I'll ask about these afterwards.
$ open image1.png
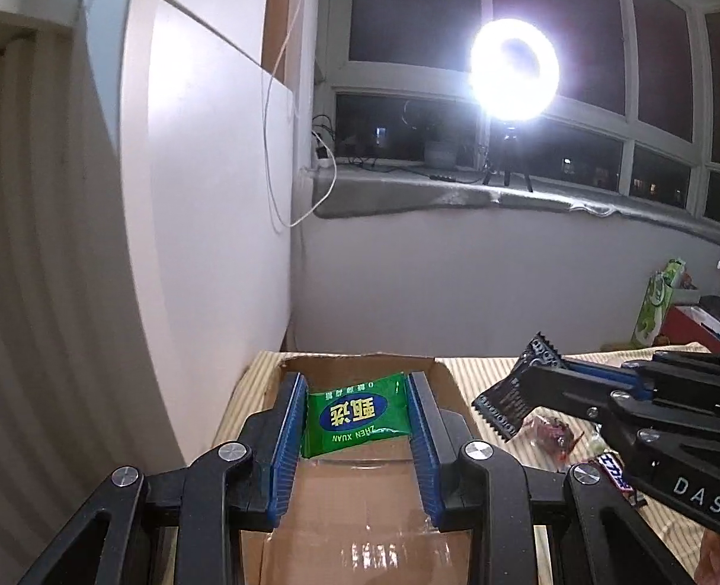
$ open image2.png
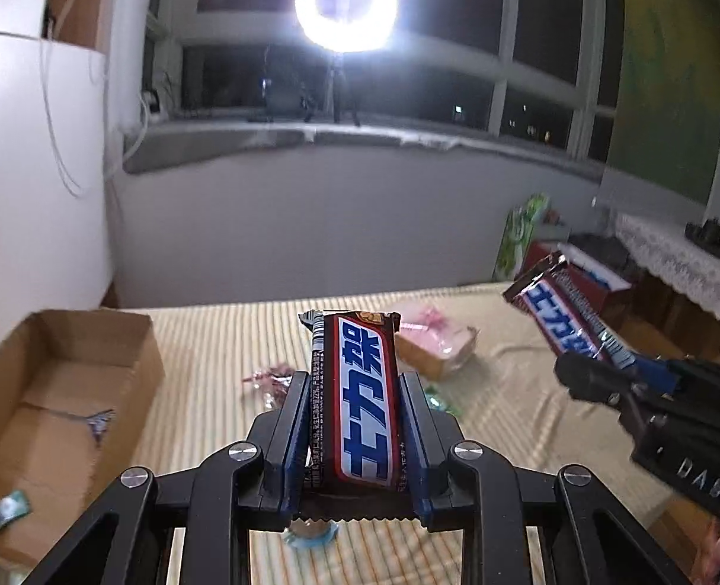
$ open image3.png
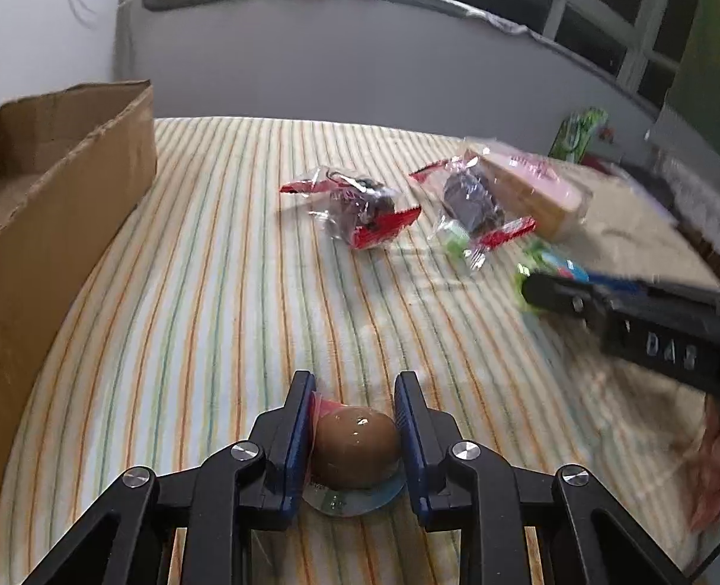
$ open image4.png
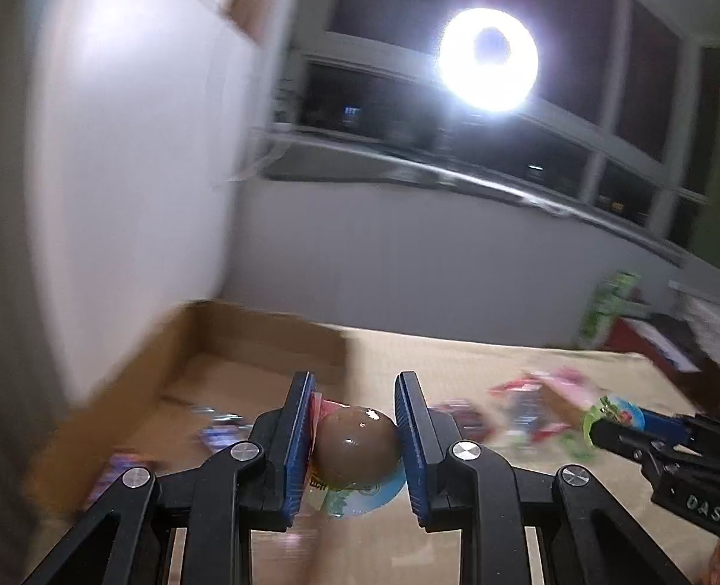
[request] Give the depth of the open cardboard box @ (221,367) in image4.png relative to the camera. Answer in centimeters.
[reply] The depth is 33.4 cm.
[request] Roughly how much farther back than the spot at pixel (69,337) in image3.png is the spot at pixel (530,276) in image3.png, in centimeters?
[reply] Just about 5.8 cm.
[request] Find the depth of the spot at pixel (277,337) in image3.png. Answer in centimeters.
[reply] Looks like 13.8 cm.
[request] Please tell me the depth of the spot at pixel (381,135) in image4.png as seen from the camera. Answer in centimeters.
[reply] It's about 145.7 cm away.
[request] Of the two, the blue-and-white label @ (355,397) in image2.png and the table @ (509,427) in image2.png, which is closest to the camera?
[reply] The blue-and-white label is in front.
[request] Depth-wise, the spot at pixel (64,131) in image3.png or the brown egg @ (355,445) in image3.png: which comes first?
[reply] The brown egg @ (355,445) in image3.png, it seems.
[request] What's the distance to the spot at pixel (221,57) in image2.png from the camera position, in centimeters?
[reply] About 118.1 cm.
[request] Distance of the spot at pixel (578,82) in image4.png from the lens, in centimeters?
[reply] 139.0 cm, roughly.
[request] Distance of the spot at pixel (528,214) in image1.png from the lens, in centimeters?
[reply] The spot at pixel (528,214) in image1.png sits about 82.2 cm away.
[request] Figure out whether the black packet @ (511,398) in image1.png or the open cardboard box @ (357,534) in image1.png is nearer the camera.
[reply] The black packet, I think.
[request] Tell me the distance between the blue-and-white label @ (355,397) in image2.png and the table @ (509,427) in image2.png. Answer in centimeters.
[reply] ~27.2 cm
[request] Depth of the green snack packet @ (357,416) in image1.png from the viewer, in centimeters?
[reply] It's about 11.4 cm away.
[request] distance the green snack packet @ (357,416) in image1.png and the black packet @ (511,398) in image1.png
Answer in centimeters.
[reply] 8.1 cm or so.
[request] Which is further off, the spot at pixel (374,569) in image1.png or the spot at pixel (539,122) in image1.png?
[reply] The farther one is the spot at pixel (539,122) in image1.png.
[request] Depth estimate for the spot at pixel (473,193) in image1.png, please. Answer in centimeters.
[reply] 80.2 cm or so.
